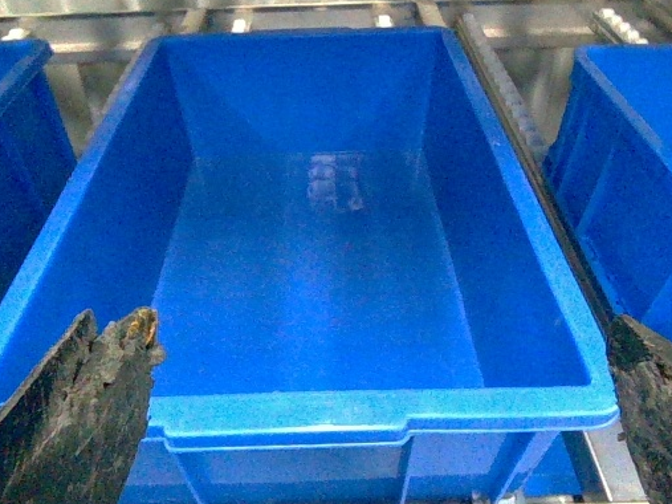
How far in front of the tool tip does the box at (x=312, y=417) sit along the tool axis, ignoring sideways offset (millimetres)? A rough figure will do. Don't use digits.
ninety-eight millimetres
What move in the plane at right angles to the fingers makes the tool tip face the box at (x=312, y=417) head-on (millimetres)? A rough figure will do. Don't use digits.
left: twenty-one millimetres / down: one hundred forty-nine millimetres
